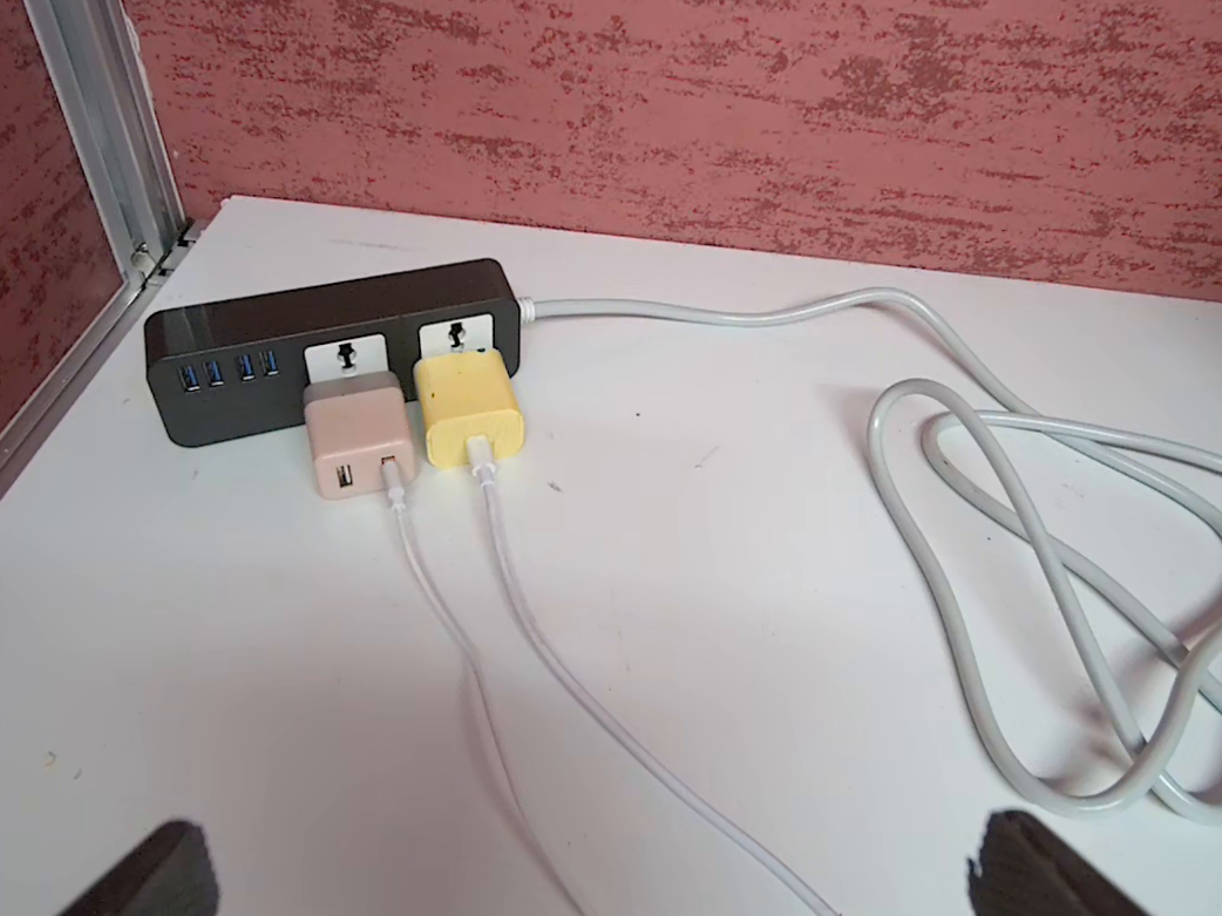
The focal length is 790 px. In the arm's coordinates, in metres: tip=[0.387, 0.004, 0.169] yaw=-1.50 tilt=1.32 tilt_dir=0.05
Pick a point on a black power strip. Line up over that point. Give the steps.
Black power strip: at (239, 354)
Going straight down, the gripper lands: below the picture
Offset right in the picture ≈ -0.137 m
Offset up in the picture ≈ 0.220 m
Picture right, in the arm's axes = (cos(yaw), sin(yaw)) = (cos(-1.50), sin(-1.50)) = (0.071, -0.997)
Picture up, in the arm's axes = (-sin(yaw), cos(yaw)) = (0.997, 0.071)
Move = offset right · picture right + offset up · picture up = -0.137 · (0.071, -0.997) + 0.220 · (0.997, 0.071) = (0.210, 0.152) m
New position = tip + move = (0.387, 0.004) + (0.210, 0.152) = (0.597, 0.156) m
Length of the move = √(0.210² + 0.152²) = 0.259 m
Lined up before moving (within 0.02 m)? 0.259 ≥ 0.02, so no
